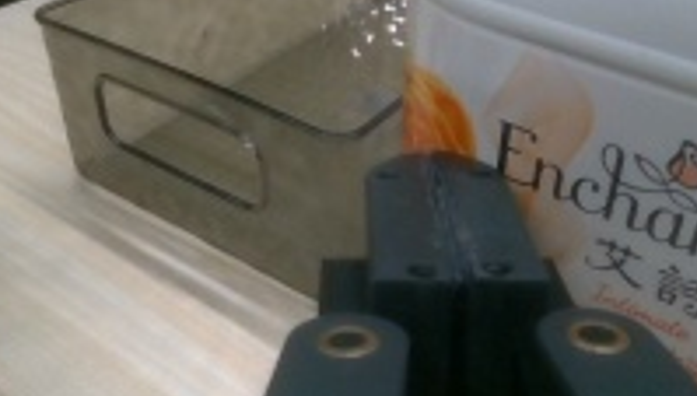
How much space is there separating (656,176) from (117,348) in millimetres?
214

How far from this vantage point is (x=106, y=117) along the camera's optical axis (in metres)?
0.293

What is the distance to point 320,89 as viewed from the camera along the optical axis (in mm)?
389

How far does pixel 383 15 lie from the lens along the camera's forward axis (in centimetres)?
45.7

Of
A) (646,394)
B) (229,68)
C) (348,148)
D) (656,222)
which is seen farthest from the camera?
(229,68)

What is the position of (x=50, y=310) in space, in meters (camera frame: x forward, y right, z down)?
(0.272, -0.105, 0.039)

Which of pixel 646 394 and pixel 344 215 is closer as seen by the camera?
pixel 646 394

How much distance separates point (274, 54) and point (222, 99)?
177 millimetres

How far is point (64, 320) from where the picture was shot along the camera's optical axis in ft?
0.882

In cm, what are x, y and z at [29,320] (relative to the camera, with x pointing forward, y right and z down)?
(26.8, -11.1, 4.2)

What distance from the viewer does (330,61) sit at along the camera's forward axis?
0.414 m

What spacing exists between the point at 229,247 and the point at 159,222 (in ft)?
0.121

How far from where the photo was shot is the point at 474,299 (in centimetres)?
7.7

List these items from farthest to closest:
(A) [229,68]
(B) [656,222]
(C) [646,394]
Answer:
(A) [229,68]
(B) [656,222]
(C) [646,394]

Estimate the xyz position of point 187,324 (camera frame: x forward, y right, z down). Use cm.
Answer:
(26.6, -5.5, 4.3)

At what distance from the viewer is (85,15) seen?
1.009 feet

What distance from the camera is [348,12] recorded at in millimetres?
460

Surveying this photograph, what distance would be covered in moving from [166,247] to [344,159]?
9.7 cm

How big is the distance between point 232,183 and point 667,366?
225 millimetres

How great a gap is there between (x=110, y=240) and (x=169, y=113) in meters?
0.062

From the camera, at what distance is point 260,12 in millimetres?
400

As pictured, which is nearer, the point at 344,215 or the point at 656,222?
the point at 656,222

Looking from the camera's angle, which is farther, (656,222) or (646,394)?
(656,222)
